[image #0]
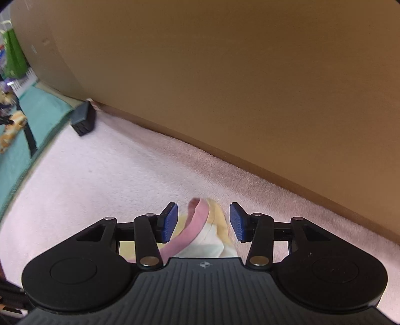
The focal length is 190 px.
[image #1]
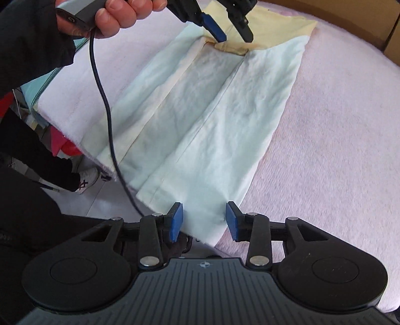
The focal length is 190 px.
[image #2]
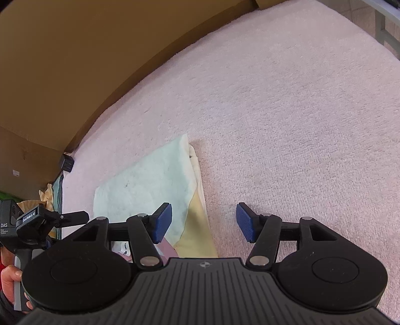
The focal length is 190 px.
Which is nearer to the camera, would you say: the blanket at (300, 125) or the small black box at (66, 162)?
the blanket
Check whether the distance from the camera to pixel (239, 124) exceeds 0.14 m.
yes
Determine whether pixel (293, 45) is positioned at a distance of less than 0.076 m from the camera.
no
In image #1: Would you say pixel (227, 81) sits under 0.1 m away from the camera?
no
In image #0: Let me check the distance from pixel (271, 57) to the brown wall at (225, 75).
about 0.047 m
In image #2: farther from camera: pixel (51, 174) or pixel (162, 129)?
pixel (51, 174)
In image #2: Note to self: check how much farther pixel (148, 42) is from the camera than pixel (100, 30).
about 0.053 m
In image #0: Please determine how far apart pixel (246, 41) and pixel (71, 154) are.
about 0.355 m
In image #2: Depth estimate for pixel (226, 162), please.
about 0.182 m
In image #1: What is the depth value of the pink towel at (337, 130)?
about 0.175 m
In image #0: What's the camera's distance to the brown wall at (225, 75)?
about 0.141 m
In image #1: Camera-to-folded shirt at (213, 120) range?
about 0.185 m
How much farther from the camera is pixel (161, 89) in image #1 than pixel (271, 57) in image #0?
0.106 m
